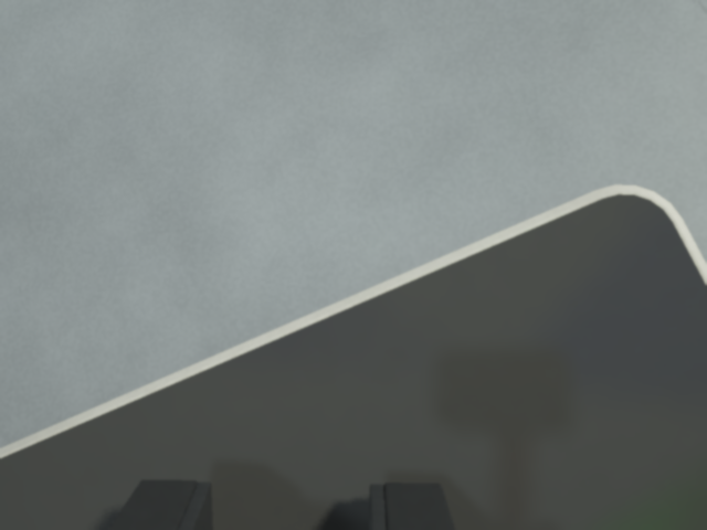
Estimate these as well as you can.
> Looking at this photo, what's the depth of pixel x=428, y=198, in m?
0.132 meters
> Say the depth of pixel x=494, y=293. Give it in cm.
11.9 centimeters
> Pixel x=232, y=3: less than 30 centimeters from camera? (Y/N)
Y
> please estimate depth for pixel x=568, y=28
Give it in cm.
13.2 centimeters
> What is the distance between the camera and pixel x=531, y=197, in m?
0.129 meters
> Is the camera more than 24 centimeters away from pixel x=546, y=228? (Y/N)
N
